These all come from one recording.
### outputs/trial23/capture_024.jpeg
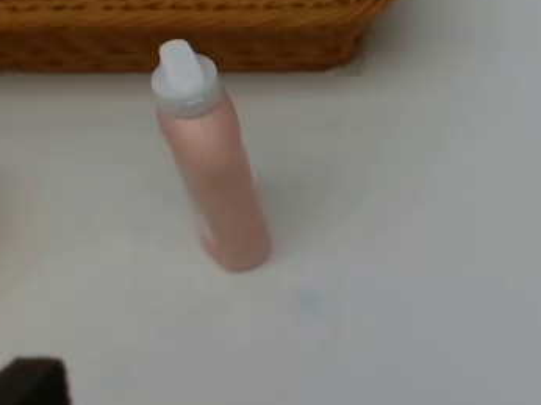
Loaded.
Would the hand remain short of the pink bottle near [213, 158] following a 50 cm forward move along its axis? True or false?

False

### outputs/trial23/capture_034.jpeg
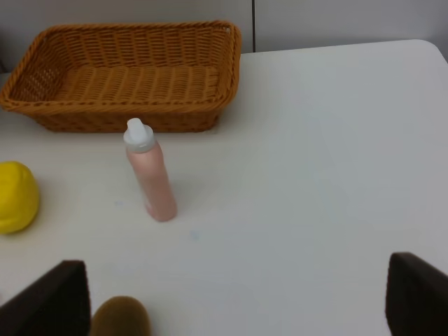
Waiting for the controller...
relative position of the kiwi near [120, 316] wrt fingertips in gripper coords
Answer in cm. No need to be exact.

Left: 9 cm, down: 17 cm, forward: 18 cm

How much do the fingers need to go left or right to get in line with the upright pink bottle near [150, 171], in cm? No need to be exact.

Left: 7 cm

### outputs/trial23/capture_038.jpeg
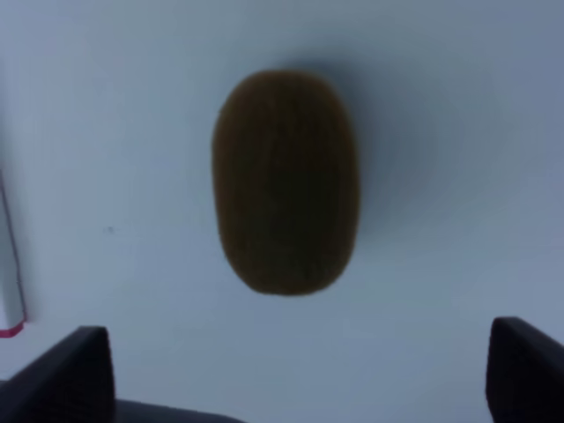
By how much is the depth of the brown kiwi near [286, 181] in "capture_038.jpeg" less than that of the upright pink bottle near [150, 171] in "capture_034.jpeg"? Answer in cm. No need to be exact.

22 cm

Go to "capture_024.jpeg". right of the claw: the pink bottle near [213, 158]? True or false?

False

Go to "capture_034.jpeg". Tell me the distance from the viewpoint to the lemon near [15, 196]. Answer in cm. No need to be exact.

44 cm

